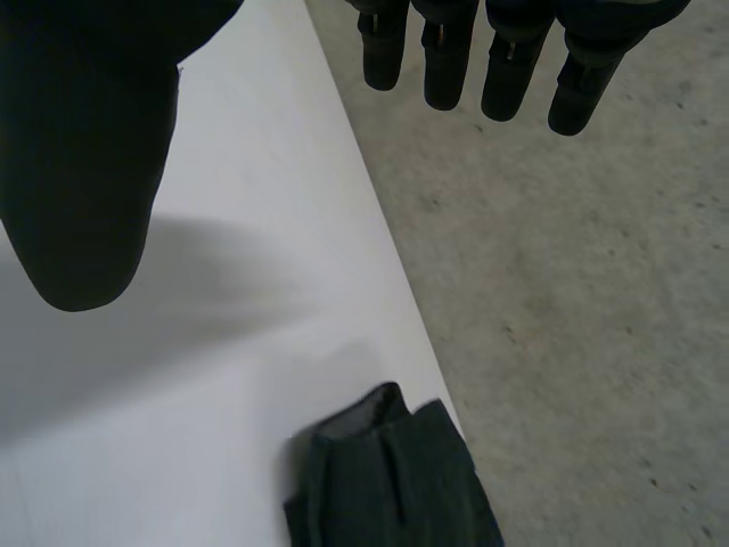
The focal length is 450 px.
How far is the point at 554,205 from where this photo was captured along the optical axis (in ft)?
1.917

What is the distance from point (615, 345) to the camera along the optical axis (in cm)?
56.4

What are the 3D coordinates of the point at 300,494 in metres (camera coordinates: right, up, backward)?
(-0.036, -0.134, -0.267)

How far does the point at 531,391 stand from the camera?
1.978 feet

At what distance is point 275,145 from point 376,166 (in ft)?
0.946

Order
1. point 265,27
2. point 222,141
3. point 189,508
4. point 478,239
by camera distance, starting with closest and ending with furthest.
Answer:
point 189,508 → point 222,141 → point 265,27 → point 478,239

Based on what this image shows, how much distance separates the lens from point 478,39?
611 millimetres

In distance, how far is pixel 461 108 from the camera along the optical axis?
623 millimetres

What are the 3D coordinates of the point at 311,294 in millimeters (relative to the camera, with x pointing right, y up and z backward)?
(-40, -20, -370)

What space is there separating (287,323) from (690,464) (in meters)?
0.538

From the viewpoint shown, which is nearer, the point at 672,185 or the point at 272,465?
the point at 272,465

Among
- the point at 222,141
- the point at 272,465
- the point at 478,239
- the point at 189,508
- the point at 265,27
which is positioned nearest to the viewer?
the point at 189,508

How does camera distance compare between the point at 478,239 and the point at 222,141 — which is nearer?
the point at 222,141

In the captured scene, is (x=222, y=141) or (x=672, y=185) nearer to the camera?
(x=222, y=141)

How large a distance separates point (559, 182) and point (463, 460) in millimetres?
400

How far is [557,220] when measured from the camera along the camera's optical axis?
0.584 m

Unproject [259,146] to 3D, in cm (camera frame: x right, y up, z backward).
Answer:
(-8.5, 10.4, -37.7)

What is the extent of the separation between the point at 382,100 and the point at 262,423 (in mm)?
536

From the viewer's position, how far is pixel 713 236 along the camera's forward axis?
0.522 m

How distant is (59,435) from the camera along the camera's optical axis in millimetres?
162

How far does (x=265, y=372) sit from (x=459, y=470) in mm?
158

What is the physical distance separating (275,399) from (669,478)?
539mm

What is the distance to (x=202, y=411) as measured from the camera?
0.735 feet
